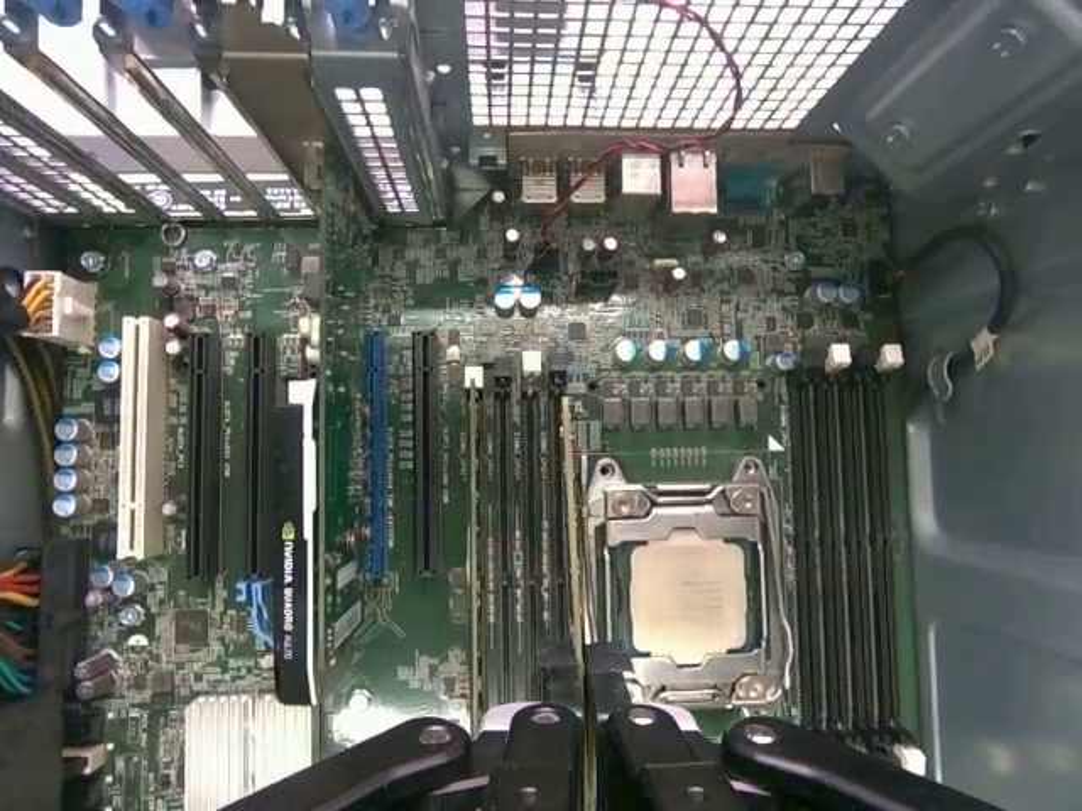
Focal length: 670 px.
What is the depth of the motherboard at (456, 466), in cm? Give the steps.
True size: about 31.3 cm
Opposite edges: (67, 499), (898, 429)
Apparent size = sqrt((898 - 67)^2 + (499 - 429)^2) = 834 px
Distance from the camera = focal length * true size / apparent size = 670 * 31.3 / 834 = 25.1 cm
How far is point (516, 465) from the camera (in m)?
0.253
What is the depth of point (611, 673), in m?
0.142
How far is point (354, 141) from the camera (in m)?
0.190
